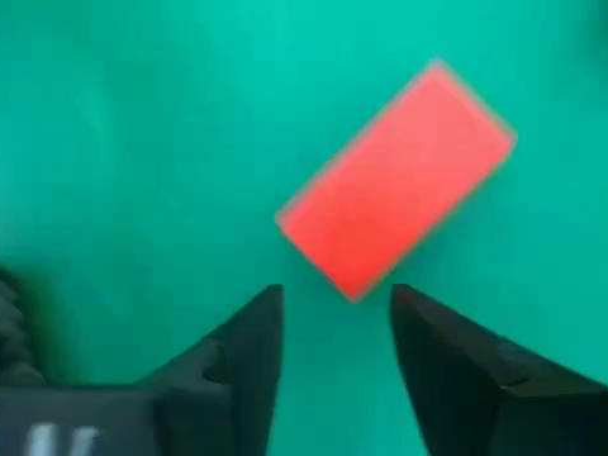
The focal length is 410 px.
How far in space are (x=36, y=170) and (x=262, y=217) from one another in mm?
73

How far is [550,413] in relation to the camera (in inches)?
1.93

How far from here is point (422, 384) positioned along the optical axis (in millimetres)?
86

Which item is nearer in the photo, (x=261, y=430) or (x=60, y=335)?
(x=261, y=430)

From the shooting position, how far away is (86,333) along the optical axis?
0.409ft

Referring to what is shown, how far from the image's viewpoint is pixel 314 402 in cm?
11.8

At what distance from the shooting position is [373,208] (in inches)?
3.81

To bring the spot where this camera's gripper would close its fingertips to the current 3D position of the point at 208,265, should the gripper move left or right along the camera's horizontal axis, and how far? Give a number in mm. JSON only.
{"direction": "left", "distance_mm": 36}

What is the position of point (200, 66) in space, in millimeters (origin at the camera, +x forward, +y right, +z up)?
(119, -30, 47)

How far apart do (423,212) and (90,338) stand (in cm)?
10.5

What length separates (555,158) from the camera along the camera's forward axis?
10.9cm

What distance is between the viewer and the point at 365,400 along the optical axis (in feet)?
0.385

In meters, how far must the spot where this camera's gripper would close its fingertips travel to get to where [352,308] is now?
0.011

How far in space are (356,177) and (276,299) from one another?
0.112 feet

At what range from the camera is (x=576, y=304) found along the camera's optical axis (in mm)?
111

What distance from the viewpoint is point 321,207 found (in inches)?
3.84

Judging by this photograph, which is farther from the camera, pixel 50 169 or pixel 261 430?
pixel 50 169

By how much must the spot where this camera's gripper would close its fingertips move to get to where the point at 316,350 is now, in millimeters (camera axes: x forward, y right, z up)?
(9, -5, -16)

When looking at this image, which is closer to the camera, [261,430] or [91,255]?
[261,430]

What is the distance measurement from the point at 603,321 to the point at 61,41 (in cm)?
17.5

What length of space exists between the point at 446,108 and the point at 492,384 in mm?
61

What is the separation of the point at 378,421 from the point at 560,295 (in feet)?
0.199

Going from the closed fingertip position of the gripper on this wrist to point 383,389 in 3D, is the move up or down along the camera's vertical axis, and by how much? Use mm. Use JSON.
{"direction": "down", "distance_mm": 27}

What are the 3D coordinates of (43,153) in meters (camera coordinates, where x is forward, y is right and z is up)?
(0.124, -0.080, 0.023)

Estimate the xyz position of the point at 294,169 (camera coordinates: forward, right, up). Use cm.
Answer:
(11.7, -0.3, 1.7)
